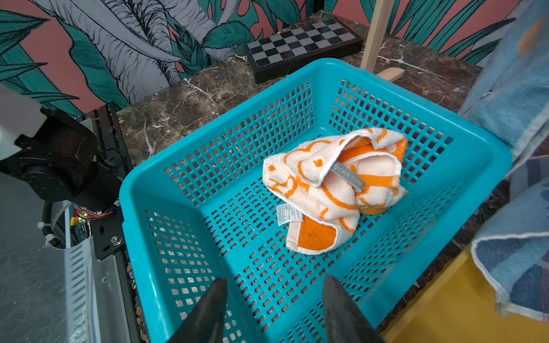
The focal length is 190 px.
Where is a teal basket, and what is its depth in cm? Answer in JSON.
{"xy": [142, 183], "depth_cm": 23.3}
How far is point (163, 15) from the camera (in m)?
0.46
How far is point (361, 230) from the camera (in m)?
0.26
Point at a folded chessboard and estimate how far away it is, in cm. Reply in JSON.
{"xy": [303, 45], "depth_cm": 48.7}
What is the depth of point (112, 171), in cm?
36.6
